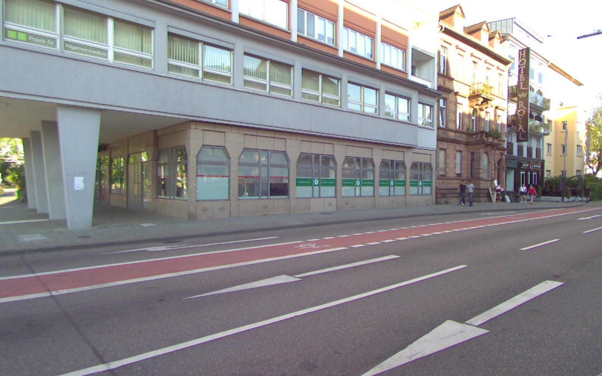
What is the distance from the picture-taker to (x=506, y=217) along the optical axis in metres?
18.4

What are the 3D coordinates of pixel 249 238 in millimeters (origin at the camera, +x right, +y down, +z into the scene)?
(-1599, 1489, 11748)

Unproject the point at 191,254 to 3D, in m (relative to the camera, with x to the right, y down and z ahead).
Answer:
(-2.53, 1.48, 8.77)

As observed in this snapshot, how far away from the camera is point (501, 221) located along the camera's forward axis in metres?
16.2

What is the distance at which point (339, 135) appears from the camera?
69.2 feet

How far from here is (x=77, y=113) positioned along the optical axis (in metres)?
12.9

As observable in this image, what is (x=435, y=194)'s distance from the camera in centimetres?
2798

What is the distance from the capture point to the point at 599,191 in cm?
4170

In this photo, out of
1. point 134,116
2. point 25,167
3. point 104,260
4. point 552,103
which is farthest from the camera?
point 552,103

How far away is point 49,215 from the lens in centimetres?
1610

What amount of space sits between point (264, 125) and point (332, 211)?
5555 mm

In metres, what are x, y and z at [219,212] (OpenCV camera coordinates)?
(-3.53, 1.02, 16.54)

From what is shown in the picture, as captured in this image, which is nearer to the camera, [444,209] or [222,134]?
[222,134]

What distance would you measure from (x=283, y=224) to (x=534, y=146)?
37.7 metres

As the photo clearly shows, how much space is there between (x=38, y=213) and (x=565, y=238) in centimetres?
2189

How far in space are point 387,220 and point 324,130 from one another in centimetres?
582

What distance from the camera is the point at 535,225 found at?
14867mm

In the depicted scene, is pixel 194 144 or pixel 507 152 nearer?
pixel 194 144

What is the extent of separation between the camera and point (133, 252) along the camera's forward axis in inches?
371

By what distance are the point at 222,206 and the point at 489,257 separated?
11.4 metres

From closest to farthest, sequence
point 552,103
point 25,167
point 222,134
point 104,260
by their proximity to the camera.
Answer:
point 104,260 < point 222,134 < point 25,167 < point 552,103

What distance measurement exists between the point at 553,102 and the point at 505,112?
14.9 meters

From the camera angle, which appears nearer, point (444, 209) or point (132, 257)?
point (132, 257)
